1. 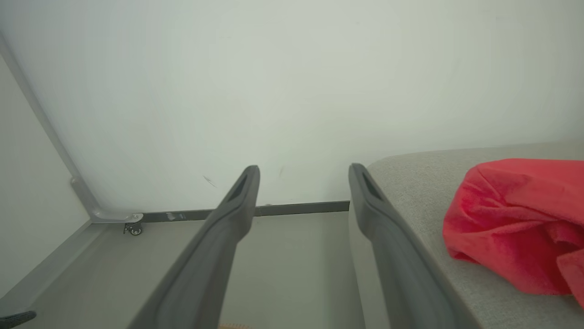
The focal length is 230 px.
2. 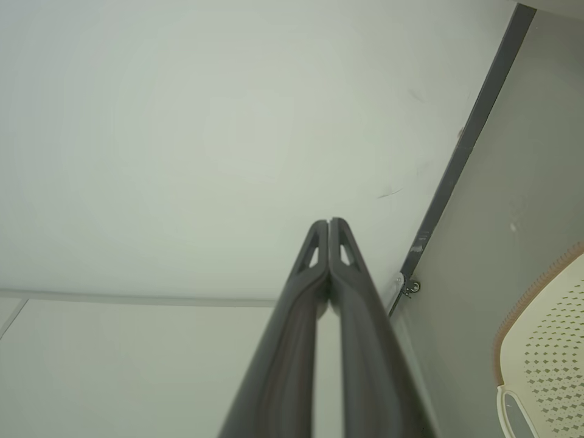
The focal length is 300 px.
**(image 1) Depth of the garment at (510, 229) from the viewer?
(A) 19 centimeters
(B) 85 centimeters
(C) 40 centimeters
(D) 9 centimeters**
(A) 19 centimeters

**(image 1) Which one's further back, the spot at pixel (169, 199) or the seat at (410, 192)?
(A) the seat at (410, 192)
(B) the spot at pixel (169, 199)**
(B) the spot at pixel (169, 199)

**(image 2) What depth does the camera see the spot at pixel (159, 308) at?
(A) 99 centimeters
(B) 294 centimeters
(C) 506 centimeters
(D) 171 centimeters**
(A) 99 centimeters

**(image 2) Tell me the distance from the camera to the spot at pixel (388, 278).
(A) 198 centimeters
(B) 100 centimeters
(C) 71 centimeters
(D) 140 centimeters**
(B) 100 centimeters

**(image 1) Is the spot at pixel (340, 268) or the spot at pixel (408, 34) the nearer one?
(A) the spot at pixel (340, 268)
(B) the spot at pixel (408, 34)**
(B) the spot at pixel (408, 34)

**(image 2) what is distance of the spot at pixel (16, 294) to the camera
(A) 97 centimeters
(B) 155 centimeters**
(A) 97 centimeters

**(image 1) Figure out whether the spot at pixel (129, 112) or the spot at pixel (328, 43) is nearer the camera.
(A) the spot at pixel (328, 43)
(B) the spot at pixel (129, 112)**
(A) the spot at pixel (328, 43)

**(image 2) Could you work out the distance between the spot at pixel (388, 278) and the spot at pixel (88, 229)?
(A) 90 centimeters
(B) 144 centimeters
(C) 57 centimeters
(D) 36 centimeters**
(A) 90 centimeters

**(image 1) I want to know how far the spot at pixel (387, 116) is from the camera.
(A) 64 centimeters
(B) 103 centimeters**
(A) 64 centimeters

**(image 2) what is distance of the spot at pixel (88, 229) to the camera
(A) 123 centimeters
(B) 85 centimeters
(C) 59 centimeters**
(B) 85 centimeters

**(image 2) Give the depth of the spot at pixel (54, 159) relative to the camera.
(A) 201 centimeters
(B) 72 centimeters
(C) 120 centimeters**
(B) 72 centimeters

